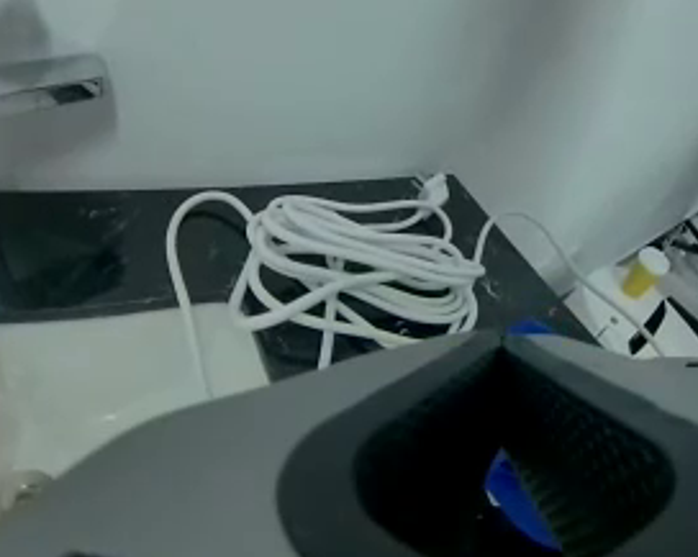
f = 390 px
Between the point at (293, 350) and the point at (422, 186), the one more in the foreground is the point at (293, 350).
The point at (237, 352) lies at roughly 372 millimeters from the camera.
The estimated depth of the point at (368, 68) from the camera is 353 millimeters.
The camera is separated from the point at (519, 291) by 465 millimeters.
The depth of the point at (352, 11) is 298 millimeters.
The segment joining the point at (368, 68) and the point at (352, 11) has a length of 64 millimeters.
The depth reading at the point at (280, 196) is 435 millimeters.
